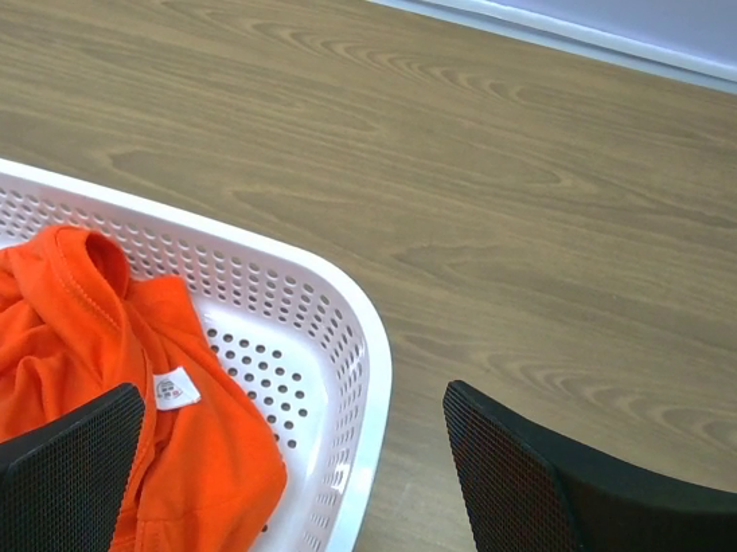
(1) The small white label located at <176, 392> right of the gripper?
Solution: no
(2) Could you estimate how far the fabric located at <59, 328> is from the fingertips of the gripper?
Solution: 0.206 m
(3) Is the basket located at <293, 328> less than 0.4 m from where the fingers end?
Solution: yes
